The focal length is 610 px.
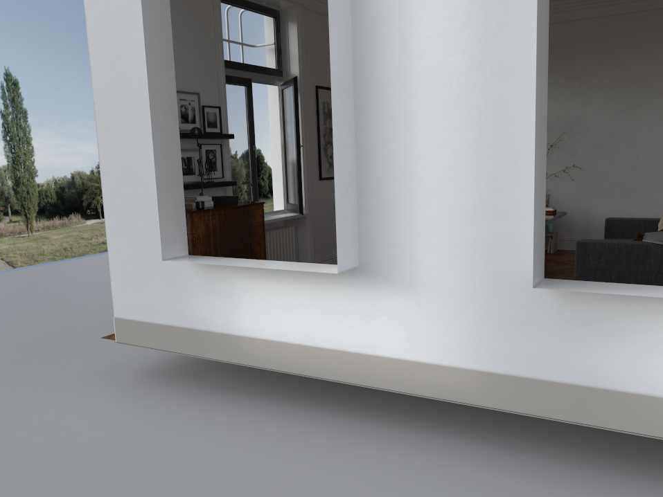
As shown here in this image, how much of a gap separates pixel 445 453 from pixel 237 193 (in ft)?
14.3

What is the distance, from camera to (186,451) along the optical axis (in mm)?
4406

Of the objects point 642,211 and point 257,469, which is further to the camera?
point 642,211

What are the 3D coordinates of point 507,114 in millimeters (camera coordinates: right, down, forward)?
(1057, -805, 3690)

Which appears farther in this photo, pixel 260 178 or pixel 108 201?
pixel 260 178

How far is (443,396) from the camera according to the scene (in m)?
4.17

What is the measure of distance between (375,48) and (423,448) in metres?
2.76

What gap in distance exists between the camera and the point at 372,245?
14.1 feet

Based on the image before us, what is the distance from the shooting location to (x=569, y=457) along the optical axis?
411cm

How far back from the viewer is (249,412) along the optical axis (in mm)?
5044

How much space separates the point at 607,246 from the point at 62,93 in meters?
7.62

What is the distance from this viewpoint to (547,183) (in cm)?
1023

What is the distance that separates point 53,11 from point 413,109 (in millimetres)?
7043

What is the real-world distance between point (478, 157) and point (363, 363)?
1687 mm

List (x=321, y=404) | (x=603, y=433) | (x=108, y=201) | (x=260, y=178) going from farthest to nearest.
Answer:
(x=260, y=178), (x=108, y=201), (x=321, y=404), (x=603, y=433)

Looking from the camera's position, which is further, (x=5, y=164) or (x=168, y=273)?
(x=5, y=164)

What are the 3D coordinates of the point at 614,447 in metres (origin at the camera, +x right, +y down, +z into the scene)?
(1.96, 1.38, 4.22)

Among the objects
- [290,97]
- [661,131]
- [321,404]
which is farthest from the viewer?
[661,131]

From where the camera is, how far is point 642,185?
950 cm

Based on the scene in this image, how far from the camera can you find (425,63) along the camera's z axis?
391 cm

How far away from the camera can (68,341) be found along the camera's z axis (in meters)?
7.34

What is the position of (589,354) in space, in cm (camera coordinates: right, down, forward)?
(154, 63, 364)

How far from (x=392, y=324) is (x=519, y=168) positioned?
1376 millimetres
